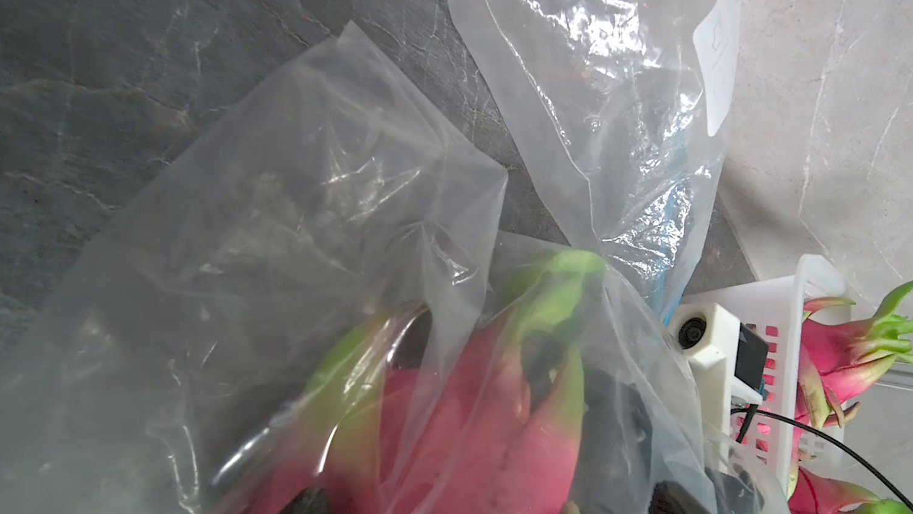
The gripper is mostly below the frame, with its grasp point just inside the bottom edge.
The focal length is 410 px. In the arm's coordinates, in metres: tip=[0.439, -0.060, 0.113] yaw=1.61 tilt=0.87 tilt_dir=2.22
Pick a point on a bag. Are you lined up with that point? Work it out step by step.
Bag: pixel (596, 20)
Going straight down, the gripper lands at: (322, 412)
Error right in the picture ≈ 0.079 m
Error up in the picture ≈ 0.145 m
Picture right, in the arm's axes = (cos(yaw), sin(yaw)) = (cos(1.61), sin(1.61)) = (-0.039, 0.999)
Picture up, in the arm's axes = (-sin(yaw), cos(yaw)) = (-0.999, -0.039)
Move = error right × picture right + error up × picture up = 0.079 × (-0.039, 0.999) + 0.145 × (-0.999, -0.039) = (-0.148, 0.073) m
Goal = tip + move = (0.439, -0.060) + (-0.148, 0.073) = (0.291, 0.013) m
Distance to move = √((-0.148)² + 0.073²) = 0.165 m
Lined up (within 0.02 m)? 0.165 ≥ 0.02, so no
